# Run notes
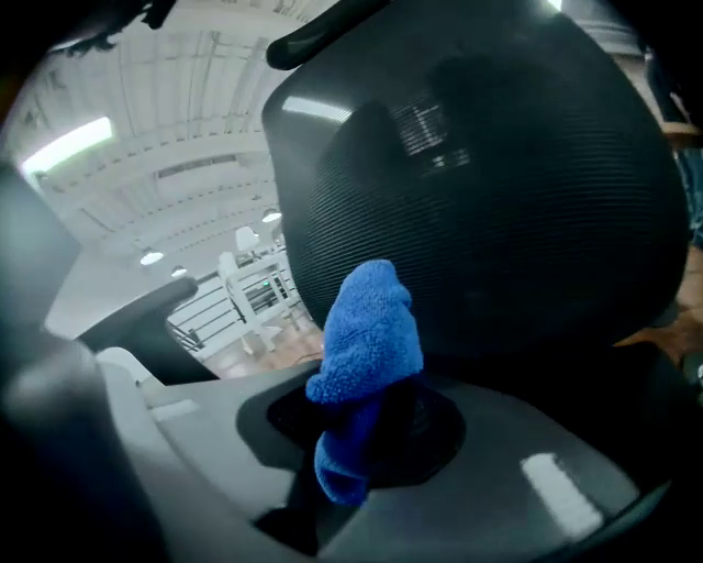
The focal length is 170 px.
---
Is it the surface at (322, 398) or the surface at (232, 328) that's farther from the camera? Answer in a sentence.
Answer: The surface at (232, 328) lies farther out.
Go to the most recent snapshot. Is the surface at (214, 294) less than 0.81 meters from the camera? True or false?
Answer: false
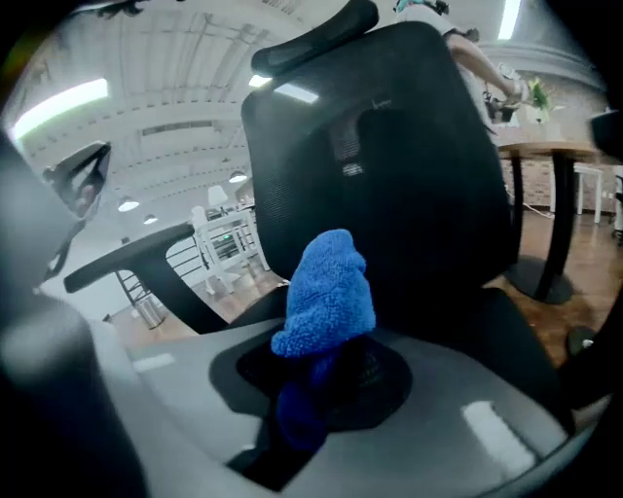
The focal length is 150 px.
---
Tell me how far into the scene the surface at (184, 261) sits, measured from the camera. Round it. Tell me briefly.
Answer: About 1.9 meters from the camera.
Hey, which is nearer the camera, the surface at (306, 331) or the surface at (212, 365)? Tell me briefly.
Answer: the surface at (212, 365)
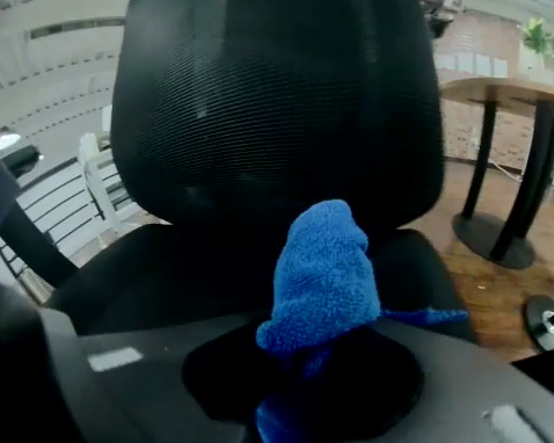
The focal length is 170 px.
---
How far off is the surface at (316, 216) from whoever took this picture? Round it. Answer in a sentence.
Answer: The surface at (316, 216) sits about 0.1 meters away.
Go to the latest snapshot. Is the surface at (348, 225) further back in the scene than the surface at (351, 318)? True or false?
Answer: true
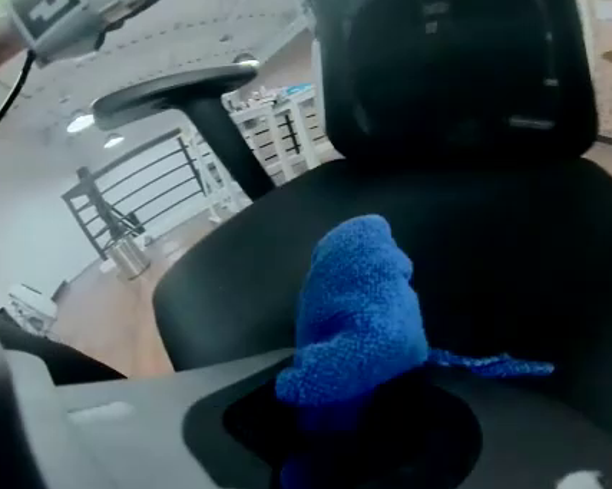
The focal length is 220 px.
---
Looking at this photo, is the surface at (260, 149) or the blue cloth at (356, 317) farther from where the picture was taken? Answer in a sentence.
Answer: It's the surface at (260, 149).
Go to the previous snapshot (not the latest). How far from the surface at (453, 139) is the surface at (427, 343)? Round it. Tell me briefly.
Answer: About 3.0 meters.
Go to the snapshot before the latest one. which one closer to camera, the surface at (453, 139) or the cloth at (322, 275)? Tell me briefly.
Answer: The cloth at (322, 275), by the look of it.
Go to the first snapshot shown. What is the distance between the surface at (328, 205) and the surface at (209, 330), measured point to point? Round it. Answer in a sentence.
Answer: I'd say 2.6 meters.
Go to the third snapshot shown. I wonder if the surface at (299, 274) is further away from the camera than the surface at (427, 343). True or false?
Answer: true
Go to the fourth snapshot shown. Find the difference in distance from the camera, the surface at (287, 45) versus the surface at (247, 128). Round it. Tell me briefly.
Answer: 1.9 meters behind.
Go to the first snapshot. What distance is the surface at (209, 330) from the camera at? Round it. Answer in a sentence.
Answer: I'd say 1.8 meters.
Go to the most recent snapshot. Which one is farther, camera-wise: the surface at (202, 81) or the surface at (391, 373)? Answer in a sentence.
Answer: The more distant is the surface at (202, 81).
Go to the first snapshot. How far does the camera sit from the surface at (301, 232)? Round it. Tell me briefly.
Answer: Close to 0.2 meters.
